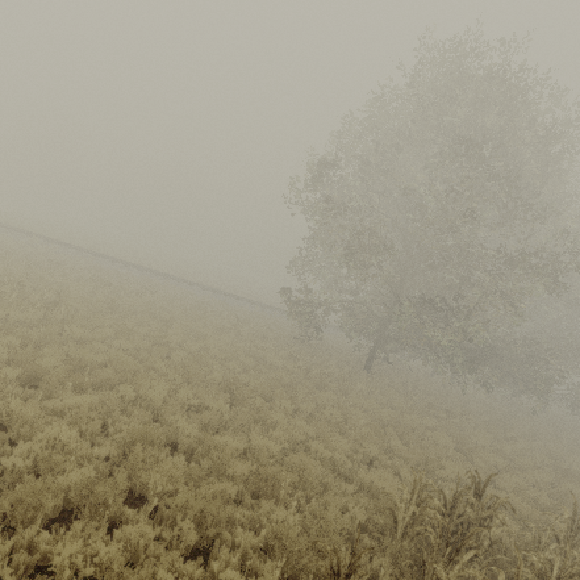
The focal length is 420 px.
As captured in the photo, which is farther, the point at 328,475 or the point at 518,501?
the point at 518,501

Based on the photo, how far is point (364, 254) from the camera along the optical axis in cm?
2047

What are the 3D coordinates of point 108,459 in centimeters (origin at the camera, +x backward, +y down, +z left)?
(-774, 310, 337)

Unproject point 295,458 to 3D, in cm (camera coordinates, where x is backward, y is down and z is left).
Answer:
(-931, 350, -5)

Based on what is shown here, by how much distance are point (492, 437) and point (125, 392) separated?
16.1 meters

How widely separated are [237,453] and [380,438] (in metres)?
6.95

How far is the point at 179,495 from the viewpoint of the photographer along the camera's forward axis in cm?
631

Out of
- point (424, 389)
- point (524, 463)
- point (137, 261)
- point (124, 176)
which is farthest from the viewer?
point (124, 176)

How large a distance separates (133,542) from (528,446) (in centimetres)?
1909

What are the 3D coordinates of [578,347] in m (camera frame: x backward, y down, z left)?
(-28.18, 3.33, -17.25)

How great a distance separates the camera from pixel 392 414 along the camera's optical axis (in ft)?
56.7

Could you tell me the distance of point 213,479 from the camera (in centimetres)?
803

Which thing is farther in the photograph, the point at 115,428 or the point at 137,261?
the point at 137,261

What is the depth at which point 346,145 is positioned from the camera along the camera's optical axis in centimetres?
2615

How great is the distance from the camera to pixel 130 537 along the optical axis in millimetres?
5656

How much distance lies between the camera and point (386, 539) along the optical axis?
772 cm

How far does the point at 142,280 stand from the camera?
27.5m

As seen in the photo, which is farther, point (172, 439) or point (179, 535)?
point (172, 439)

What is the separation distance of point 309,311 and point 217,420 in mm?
14326

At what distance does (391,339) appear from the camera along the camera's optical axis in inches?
943

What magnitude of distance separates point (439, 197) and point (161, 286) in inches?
743

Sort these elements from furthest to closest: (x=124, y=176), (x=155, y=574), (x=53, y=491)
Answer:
(x=124, y=176) → (x=53, y=491) → (x=155, y=574)
